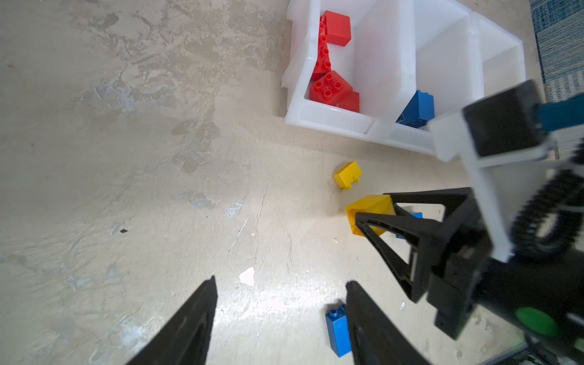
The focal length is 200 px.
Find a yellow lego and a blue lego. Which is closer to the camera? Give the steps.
Yellow lego: pixel (347, 175), depth ≈ 26.0 cm
Blue lego: pixel (337, 325), depth ≈ 23.4 cm
Compare the depths: 23.4 < 26.0
Closer to the camera: blue lego
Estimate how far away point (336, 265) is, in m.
0.258
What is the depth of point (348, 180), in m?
0.260
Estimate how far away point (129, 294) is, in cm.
18.7
